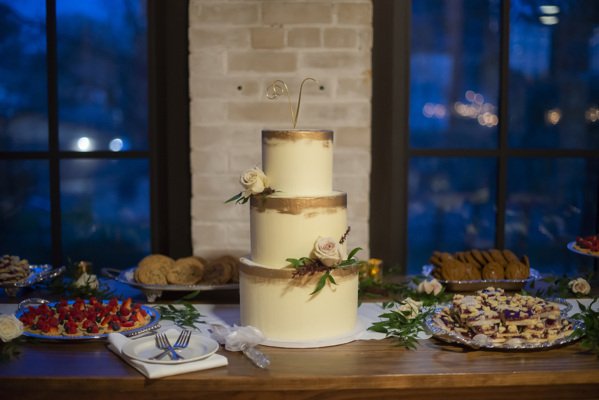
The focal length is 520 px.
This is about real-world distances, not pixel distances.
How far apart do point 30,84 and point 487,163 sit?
83.1 inches

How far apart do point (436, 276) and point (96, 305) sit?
44.8 inches

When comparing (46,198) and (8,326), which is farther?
(46,198)

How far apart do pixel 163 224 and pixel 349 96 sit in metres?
0.98

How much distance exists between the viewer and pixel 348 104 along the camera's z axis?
206cm

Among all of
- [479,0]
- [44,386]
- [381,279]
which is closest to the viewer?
[44,386]

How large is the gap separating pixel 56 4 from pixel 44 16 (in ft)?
0.25

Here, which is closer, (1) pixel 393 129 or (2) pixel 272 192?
(2) pixel 272 192

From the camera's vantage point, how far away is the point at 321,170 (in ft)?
4.47

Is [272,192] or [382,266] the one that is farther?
[382,266]

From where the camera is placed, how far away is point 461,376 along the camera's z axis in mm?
1160

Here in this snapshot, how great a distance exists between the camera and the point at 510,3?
2273 millimetres

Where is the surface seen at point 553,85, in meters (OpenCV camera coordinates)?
(1.16, -0.52, 2.37)

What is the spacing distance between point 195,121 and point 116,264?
0.84 metres

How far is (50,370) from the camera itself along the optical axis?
46.2 inches

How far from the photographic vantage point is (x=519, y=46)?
234cm

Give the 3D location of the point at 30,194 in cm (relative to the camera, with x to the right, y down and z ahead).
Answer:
(-123, -3, 238)

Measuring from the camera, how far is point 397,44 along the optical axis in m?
2.23

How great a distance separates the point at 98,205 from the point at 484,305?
1786 mm

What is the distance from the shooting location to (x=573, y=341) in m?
1.33

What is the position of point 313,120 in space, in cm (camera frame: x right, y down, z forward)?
(6, -31, 207)

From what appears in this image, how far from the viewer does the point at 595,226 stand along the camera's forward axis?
7.95ft

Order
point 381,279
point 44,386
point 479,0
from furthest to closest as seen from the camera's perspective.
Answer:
point 479,0 → point 381,279 → point 44,386
